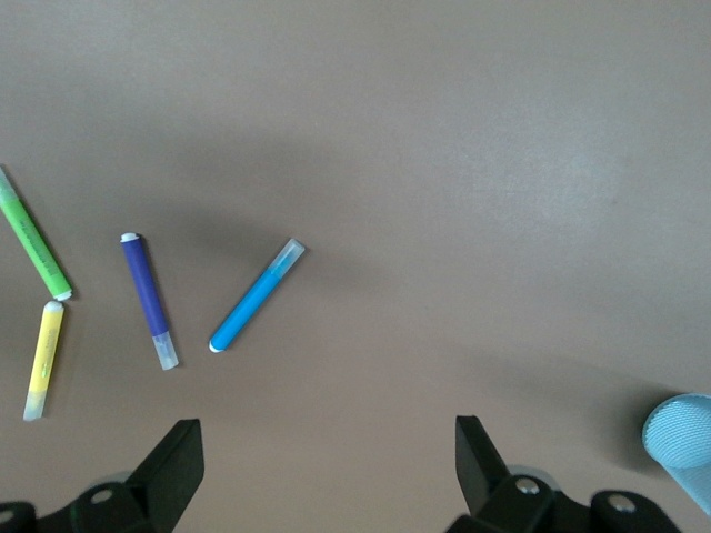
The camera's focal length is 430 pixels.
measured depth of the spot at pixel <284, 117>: 0.357 meters.
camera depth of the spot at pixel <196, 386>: 0.426 meters.
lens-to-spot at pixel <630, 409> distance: 0.409 meters.
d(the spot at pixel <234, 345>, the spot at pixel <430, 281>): 0.195 meters.
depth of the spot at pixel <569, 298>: 0.385 meters.
